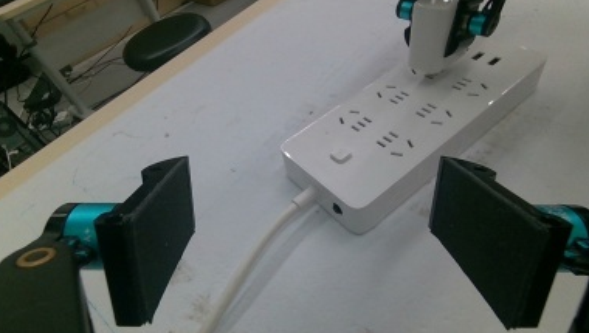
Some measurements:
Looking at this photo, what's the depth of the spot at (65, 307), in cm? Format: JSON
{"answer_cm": 5.0}

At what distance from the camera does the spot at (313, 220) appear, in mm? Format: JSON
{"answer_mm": 241}

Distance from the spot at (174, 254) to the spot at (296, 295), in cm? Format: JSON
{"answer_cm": 13.4}

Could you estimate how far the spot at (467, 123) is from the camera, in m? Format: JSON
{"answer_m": 0.241}

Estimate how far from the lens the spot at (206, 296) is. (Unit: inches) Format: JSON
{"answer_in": 8.5}

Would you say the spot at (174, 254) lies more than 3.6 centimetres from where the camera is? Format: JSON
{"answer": true}

